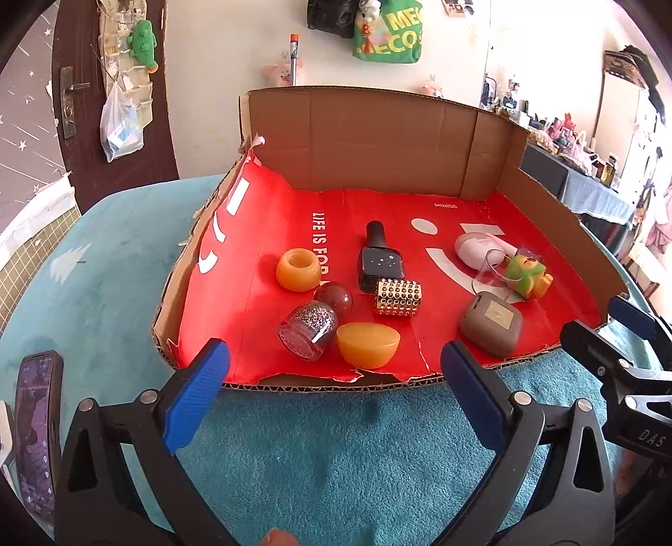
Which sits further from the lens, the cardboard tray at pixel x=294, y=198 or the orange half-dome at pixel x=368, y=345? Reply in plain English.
For the orange half-dome at pixel x=368, y=345 versus the cardboard tray at pixel x=294, y=198, the deeper object is the cardboard tray.
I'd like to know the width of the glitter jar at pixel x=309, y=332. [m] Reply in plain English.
Side to side, the width of the glitter jar at pixel x=309, y=332 is about 0.028 metres.
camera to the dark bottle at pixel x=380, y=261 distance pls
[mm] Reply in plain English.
Along the camera's viewing axis, the dark bottle at pixel x=380, y=261 is 197 millimetres out.
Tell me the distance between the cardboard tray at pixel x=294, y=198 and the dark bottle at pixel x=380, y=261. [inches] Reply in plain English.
In the real scene, the cardboard tray at pixel x=294, y=198 and the dark bottle at pixel x=380, y=261 are separated by 6.1 inches, point to point.
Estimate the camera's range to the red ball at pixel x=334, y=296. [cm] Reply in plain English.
The estimated depth of the red ball at pixel x=334, y=296 from the camera is 16.8 centimetres.
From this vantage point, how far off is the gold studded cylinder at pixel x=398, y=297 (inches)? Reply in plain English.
Measured from the camera, the gold studded cylinder at pixel x=398, y=297 is 6.7 inches away.
